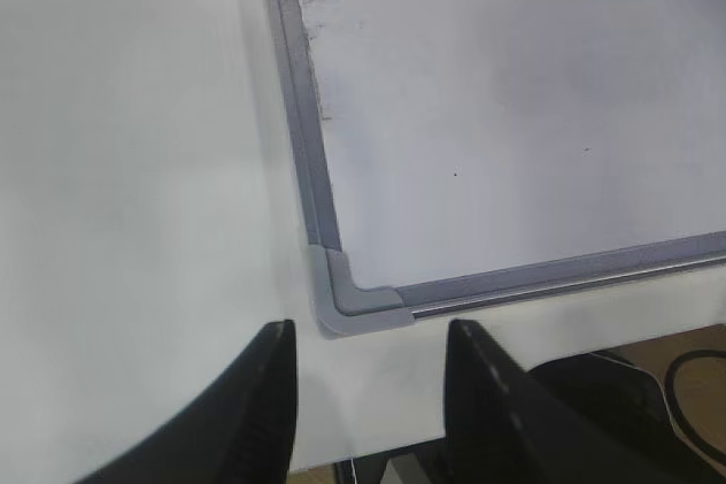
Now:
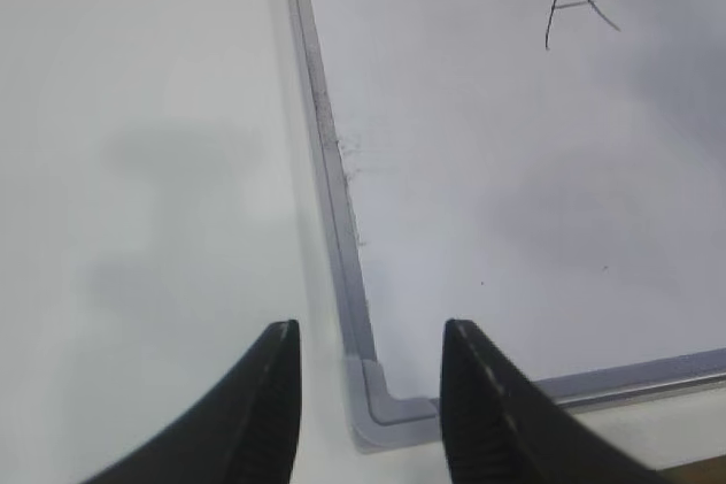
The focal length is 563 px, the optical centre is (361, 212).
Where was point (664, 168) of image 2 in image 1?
[662, 34]
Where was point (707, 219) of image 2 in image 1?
[695, 96]
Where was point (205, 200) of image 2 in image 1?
[138, 59]
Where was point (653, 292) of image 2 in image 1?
[628, 177]
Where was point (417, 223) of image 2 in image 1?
[388, 96]
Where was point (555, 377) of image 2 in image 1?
[517, 266]
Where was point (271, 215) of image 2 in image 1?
[220, 80]
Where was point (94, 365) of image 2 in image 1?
[33, 253]
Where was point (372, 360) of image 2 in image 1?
[337, 250]
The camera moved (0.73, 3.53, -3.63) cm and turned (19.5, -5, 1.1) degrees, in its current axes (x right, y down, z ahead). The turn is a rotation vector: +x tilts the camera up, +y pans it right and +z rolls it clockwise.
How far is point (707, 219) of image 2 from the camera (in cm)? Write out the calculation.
In image 1: (695, 96)
Lens distortion: small
Corrected for the turn = (695, 96) rotated by (-19.5, 5, -1.1) degrees = (759, 282)
Parallax in y = 282 - 219 = 63 px
Pixels from centre = 282 - 212 = 70 px
Depth = (focal length · move down - pixels from centre · move ahead) / parallax = (563 · 3.53 - 70 · (-3.63)) / 63 = (1987.39 - (-254.1)) / 63 = 2241.49 / 63 = 35.6 cm
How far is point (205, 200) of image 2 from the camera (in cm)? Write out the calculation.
In image 1: (138, 59)
Lens distortion: small
Corrected for the turn = (138, 59) rotated by (-19.5, 5, -1.1) degrees = (198, 260)
Parallax in y = 260 - 200 = 60 px
Pixels from centre = 260 - 212 = 48 px
Depth = (focal length · move down - pixels from centre · move ahead) / parallax = (563 · 3.53 - 48 · (-3.63)) / 60 = (1987.39 - (-174.24)) / 60 = 2161.63 / 60 = 36.0 cm
